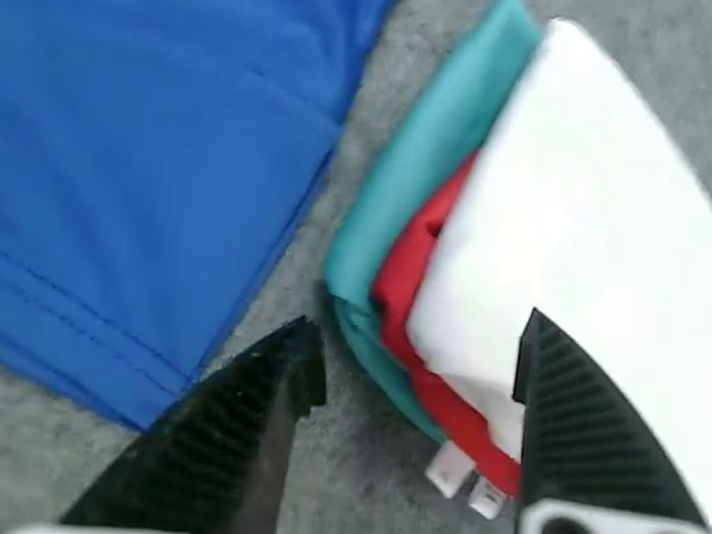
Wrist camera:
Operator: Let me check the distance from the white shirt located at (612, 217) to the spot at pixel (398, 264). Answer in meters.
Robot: 0.078 m
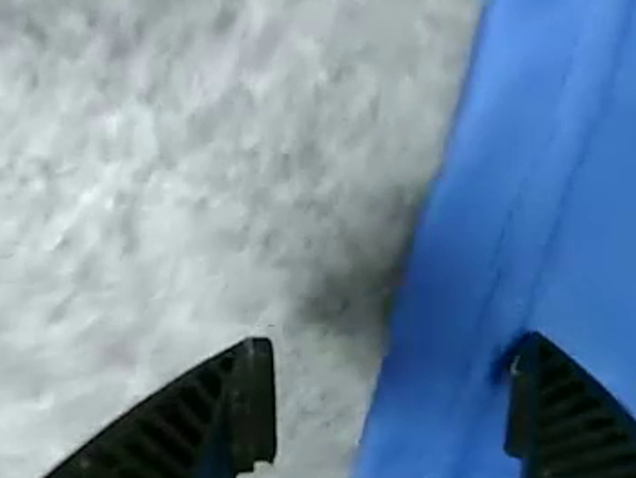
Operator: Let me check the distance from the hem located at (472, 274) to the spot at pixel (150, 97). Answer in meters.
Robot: 0.055 m
